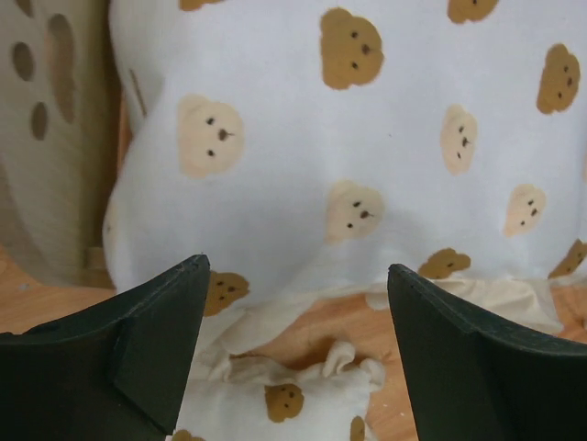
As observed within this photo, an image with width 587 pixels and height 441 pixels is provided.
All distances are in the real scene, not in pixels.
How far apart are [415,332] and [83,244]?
183 millimetres

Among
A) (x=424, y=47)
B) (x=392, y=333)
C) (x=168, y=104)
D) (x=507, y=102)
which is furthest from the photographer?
(x=392, y=333)

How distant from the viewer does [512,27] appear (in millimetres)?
206

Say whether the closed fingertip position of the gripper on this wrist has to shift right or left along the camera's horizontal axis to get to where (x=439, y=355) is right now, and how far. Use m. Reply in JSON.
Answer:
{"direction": "right", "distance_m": 0.038}

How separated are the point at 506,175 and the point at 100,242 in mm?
256

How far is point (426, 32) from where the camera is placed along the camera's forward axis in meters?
0.19

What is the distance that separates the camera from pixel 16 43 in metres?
0.14

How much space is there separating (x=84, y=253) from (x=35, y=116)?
84 mm

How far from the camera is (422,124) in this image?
0.19m

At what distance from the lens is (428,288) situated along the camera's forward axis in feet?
0.36

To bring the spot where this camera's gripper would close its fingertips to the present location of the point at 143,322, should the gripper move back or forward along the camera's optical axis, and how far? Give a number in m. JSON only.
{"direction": "back", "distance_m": 0.060}

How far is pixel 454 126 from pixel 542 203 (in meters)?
0.10

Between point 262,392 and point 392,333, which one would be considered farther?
point 392,333

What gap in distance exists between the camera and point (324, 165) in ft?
0.56

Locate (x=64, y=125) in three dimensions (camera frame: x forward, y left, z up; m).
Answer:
(0.172, 0.114, 0.048)

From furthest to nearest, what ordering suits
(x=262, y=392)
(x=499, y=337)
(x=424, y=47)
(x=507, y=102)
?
(x=262, y=392) → (x=507, y=102) → (x=424, y=47) → (x=499, y=337)

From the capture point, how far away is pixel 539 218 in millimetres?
242

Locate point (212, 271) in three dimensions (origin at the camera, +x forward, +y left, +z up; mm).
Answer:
(177, 43, -24)

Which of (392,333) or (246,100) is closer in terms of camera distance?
(246,100)

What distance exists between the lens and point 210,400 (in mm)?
276

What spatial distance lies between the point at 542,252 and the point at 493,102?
0.12m

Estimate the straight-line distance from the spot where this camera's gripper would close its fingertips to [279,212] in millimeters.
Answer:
35

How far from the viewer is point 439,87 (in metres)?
0.19

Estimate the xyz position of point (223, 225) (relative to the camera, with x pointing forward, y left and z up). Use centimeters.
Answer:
(17.0, 3.6, -0.1)

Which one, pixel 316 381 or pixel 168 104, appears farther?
pixel 316 381

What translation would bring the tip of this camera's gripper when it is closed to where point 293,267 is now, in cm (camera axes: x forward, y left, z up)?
(4.1, 0.2, -0.5)

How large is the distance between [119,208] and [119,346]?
12.0cm
